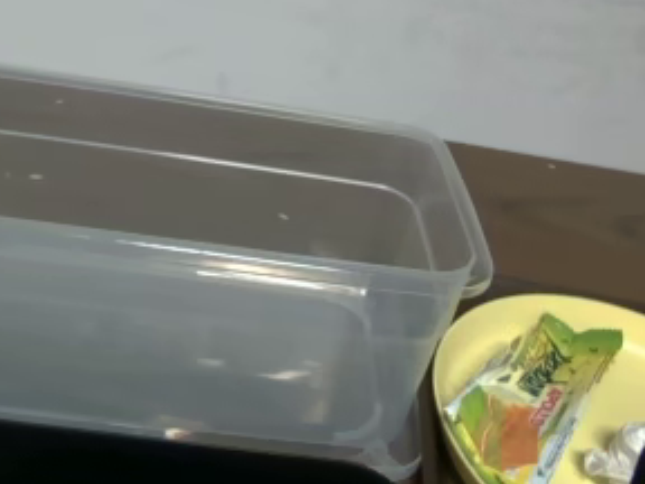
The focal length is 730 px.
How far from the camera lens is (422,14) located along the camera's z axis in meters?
0.561

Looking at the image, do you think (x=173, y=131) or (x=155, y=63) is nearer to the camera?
(x=173, y=131)

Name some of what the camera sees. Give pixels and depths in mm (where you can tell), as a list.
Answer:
- wrapper (538, 402): 344 mm
- clear tub (43, 247)

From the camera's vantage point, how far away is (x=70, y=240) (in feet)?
0.789

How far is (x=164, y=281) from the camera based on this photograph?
0.828 feet

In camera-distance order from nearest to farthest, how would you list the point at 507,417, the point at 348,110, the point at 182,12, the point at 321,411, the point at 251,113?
1. the point at 321,411
2. the point at 507,417
3. the point at 251,113
4. the point at 182,12
5. the point at 348,110

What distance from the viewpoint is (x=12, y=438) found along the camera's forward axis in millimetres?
249

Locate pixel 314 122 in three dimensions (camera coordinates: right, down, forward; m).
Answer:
(-0.004, -0.060, 0.362)

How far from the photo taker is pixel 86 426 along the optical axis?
292 millimetres

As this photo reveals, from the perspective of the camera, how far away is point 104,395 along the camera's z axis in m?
0.289

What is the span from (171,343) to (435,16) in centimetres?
38.7

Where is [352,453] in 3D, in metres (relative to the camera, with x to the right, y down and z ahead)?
(0.012, 0.089, 0.308)

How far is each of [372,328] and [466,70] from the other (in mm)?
373

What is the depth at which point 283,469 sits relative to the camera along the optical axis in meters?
0.260

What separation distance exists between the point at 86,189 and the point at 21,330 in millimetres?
138

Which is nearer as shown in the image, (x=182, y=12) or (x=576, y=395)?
(x=576, y=395)

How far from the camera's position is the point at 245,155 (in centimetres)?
37.6

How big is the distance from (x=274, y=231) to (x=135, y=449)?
167 millimetres
